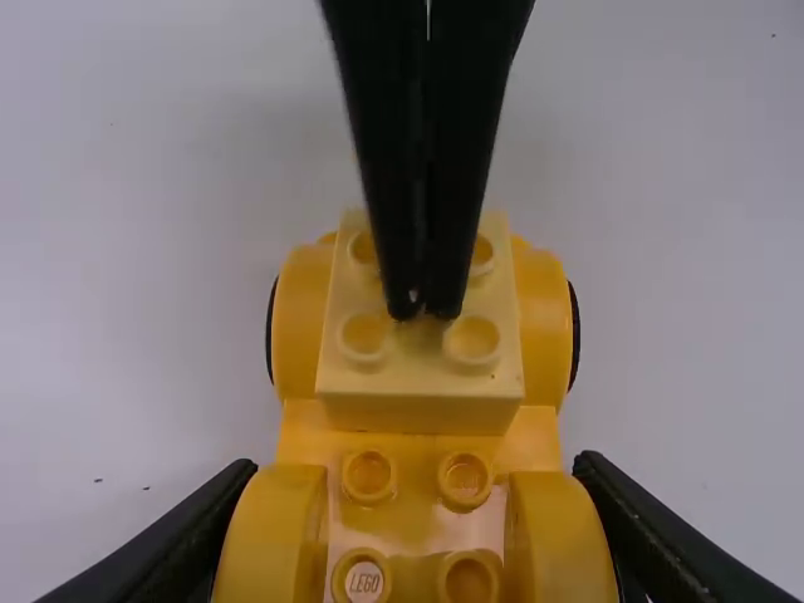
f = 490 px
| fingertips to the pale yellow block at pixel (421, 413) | 2 cm |
